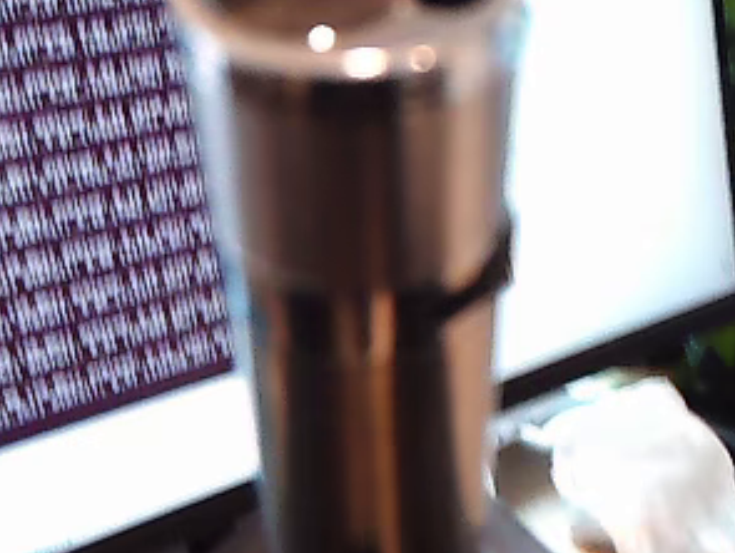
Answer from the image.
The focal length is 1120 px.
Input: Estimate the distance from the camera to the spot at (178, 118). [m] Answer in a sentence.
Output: The estimated depth of the spot at (178, 118) from the camera is 0.41 meters.
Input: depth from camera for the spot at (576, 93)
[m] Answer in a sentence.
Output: Relative to the camera, the spot at (576, 93) sits at a depth of 0.52 meters.
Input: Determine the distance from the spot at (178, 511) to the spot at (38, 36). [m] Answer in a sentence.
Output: The spot at (178, 511) and the spot at (38, 36) are 0.18 meters apart.
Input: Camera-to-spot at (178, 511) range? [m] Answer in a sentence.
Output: Measured from the camera, the spot at (178, 511) is 0.43 meters away.
